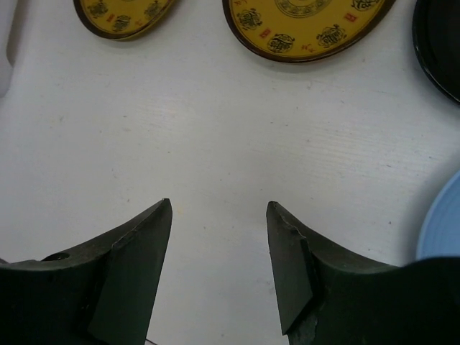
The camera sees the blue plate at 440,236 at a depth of 8 inches.
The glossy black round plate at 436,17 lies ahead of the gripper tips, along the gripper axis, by 6 inches.
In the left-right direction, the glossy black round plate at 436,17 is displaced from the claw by 6 inches to the right.
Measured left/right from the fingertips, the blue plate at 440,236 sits 6 inches to the right.
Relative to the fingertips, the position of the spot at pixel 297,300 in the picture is lower.
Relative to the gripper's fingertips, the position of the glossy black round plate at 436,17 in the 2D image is higher.
